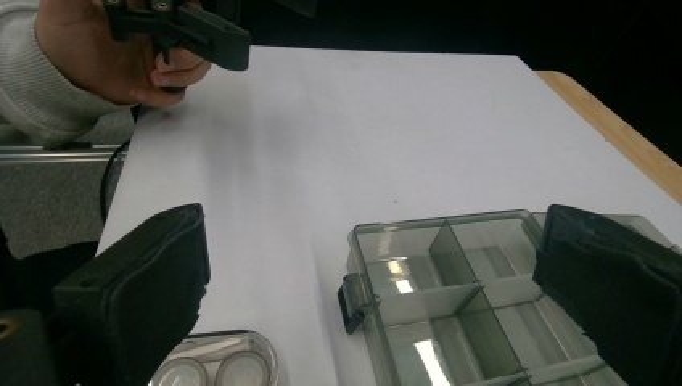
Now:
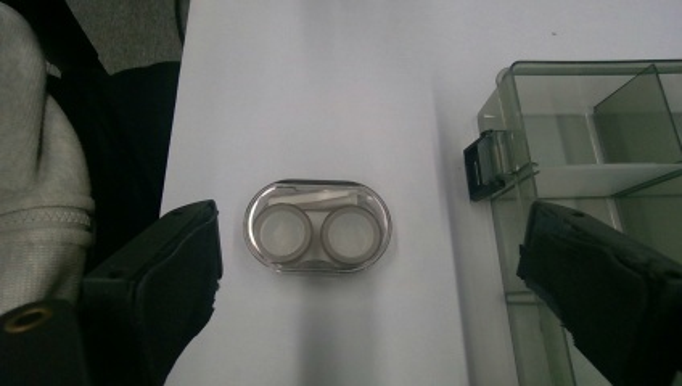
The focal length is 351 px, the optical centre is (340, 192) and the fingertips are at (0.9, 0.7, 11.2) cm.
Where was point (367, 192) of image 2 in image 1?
[257, 337]
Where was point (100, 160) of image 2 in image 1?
out of view
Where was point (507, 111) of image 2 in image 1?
[358, 260]
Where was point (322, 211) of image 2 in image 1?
[217, 360]
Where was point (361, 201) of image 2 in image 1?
[252, 346]
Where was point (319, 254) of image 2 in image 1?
out of view
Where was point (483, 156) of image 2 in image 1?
[346, 295]
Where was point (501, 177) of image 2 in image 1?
[360, 310]
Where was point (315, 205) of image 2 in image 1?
[212, 355]
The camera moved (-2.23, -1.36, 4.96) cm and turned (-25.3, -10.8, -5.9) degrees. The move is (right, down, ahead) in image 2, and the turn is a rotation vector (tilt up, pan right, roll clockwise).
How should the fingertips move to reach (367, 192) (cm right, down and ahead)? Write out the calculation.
Match in image 1: (257, 337)
Lens distortion: small
Corrected for the turn = (257, 337) rotated by (25.3, 10.8, 5.9) degrees = (324, 168)
Shift in x = 324 - 367 = -43 px
Pixels from centre = 324 - 340 = -16 px
Depth = (focal length × move right - pixels from centre × move ahead) / shift = (351 × (-2.23) - (-16) × 4.96) / (-43) = (-782.73 - (-79.36)) / (-43) = -703.37 / (-43) = 16.4 cm
Right of the camera = (x - centre x) × depth / focal length = (367 - 340) × 16.4 / 351 = 1.3 cm
Down from the camera = (y - centre y) × depth / focal length = (192 - 192) × 16.4 / 351 = 0.0 cm
From the fingertips = (right, down, depth) - fingertips = (1.3, 0.0, 16.4) - (0.9, 0.7, 11.2) = (0.4, -0.7, 5.2) cm
Between the fingers? no
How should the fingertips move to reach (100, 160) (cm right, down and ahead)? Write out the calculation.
Match in image 1: out of view, so can't triangulate
Depth ≈ 25.1 cm
Right of the camera ≈ -17.3 cm
Down from the camera ≈ -2.4 cm
From the fingertips = (right, down, depth) - fingertips = (-17.3, -2.4, 25.1) - (0.9, 0.7, 11.2) = (-18.2, -3.1, 13.9) cm
Between the fingers? no
